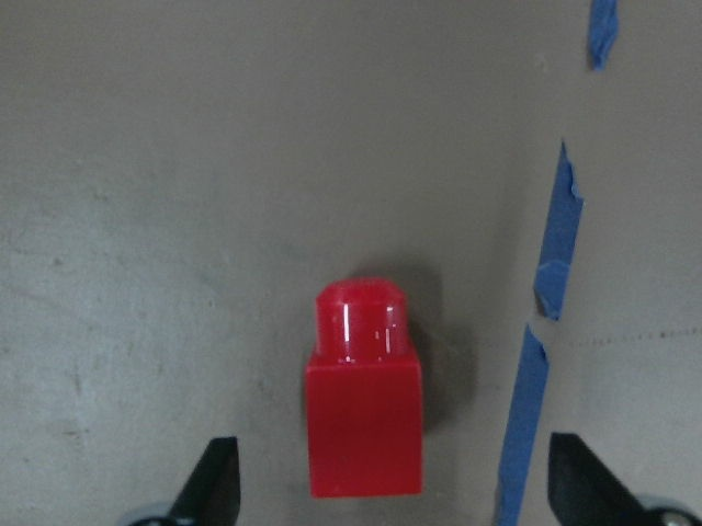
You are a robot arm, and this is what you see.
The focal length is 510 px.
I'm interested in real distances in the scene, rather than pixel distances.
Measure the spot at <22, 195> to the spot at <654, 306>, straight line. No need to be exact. approximately 205 millimeters
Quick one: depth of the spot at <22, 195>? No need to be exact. approximately 162 millimeters
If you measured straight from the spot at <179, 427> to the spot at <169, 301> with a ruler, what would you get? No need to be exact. approximately 43 millimeters
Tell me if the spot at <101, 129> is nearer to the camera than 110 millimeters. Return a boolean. false
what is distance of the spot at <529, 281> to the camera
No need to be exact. approximately 163 millimeters
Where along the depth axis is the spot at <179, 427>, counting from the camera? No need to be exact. approximately 171 millimeters
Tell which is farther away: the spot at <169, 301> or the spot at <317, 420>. the spot at <169, 301>
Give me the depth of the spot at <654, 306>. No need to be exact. approximately 163 millimeters
